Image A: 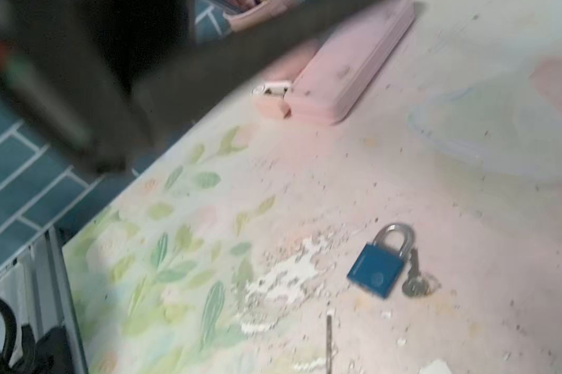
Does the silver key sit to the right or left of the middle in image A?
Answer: Right.
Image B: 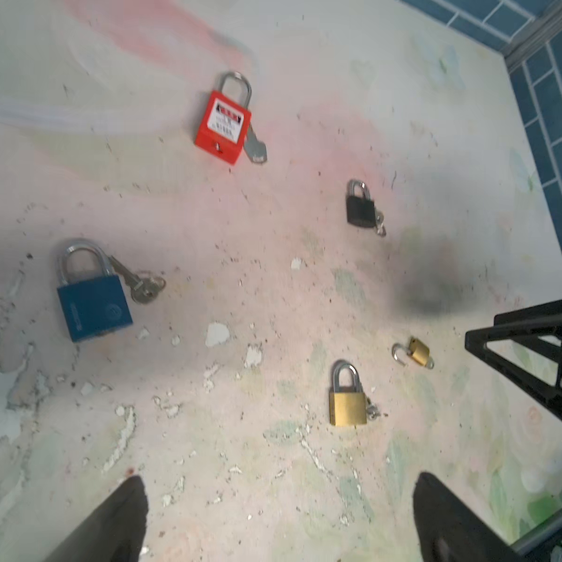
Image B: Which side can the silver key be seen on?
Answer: Left.
